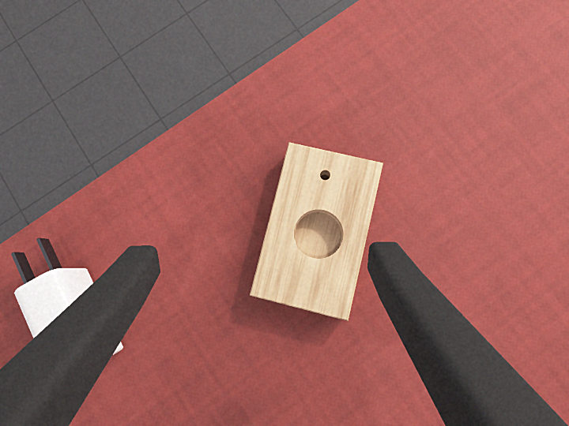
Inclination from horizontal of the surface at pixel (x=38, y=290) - 0 deg
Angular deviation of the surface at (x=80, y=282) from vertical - 0 deg
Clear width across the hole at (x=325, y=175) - 0.5 centimetres
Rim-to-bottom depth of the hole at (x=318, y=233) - 0.9 centimetres
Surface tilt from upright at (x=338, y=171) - 90 deg
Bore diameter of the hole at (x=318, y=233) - 2.2 centimetres
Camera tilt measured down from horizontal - 81 deg
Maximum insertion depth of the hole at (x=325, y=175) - 0.9 centimetres
